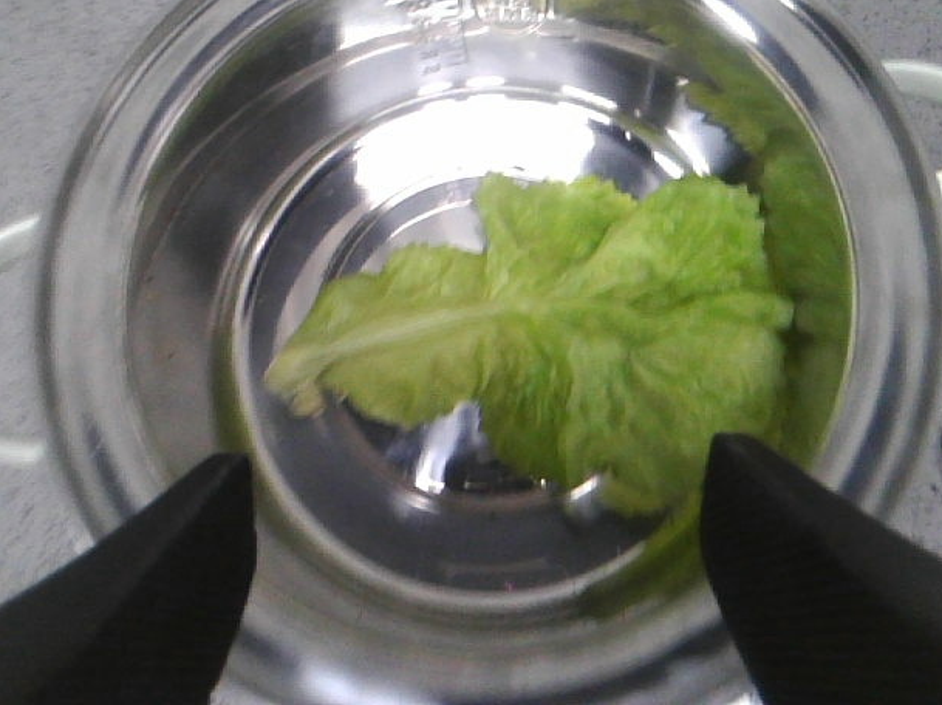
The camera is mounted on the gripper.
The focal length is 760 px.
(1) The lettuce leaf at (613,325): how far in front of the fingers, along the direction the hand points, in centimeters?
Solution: about 12.4 centimeters
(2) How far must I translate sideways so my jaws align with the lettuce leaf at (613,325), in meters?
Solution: 0.046 meters right
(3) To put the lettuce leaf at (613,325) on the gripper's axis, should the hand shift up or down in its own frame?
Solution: down
